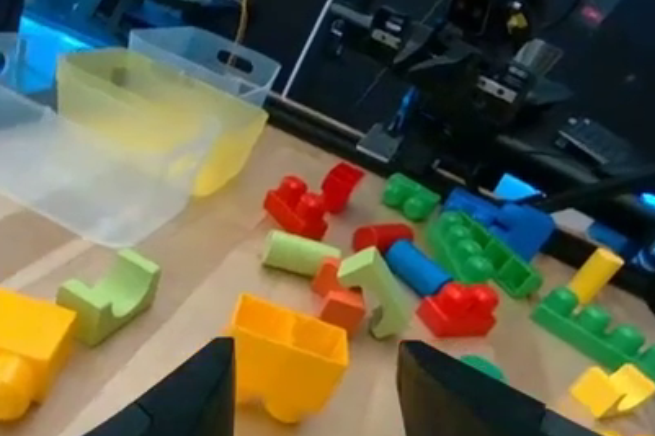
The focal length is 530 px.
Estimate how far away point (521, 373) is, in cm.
42.7
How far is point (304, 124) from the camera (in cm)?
75.7
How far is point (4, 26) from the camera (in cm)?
269.1
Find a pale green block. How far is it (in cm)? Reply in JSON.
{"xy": [108, 302], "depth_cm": 30.0}
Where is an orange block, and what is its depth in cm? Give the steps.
Pixel: (343, 309)
Edge pixels: (326, 298), (364, 317)
Size in the image = √((364 − 326)² + (317 − 298)²) = 42 px
Actual size ≈ 3.1 cm
Distance = focal length × actual size ÷ size in the image = 530 × 3.1 ÷ 42 = 39.1 cm
